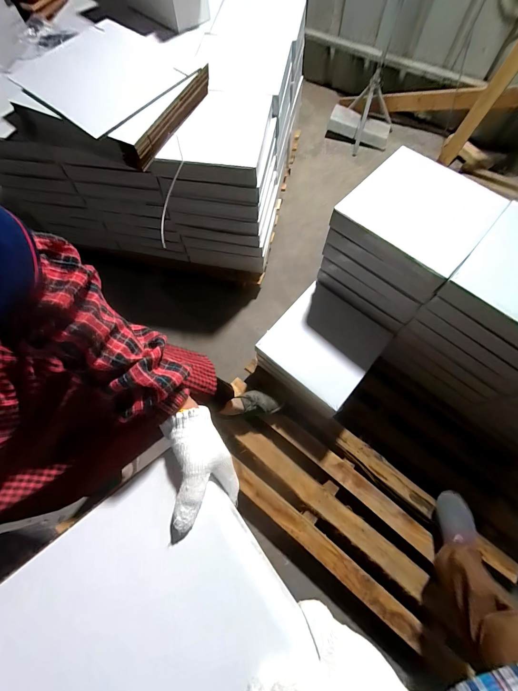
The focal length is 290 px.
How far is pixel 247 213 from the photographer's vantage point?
3.003 feet

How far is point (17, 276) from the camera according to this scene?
223mm

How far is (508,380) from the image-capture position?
74.0 cm

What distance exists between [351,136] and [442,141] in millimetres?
439

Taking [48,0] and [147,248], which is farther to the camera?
[48,0]

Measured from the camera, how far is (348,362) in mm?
892

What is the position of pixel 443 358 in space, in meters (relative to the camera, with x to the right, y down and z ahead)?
(0.536, 0.037, 0.839)

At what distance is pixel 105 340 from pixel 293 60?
3.932ft

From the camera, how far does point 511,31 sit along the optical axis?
3.781 ft

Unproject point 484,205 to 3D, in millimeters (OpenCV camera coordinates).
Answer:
(572, -354, 731)

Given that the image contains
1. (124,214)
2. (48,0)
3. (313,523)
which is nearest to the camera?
(313,523)

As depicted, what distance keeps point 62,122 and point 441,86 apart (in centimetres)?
162.2

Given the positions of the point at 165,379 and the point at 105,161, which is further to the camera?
the point at 105,161

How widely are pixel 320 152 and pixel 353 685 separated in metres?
1.834

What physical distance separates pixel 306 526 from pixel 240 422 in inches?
14.57

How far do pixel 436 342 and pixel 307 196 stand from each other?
1.016m

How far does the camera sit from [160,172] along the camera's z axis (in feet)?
2.766

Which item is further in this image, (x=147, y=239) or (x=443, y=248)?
(x=147, y=239)

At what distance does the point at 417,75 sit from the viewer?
138.7 cm

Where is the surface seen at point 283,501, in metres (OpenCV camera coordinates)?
(0.077, 0.490, 0.907)

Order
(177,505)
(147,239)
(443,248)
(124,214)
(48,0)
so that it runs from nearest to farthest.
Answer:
(177,505) < (443,248) < (124,214) < (147,239) < (48,0)

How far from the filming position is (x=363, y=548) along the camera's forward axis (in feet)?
2.832

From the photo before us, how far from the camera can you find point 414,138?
4.820 feet
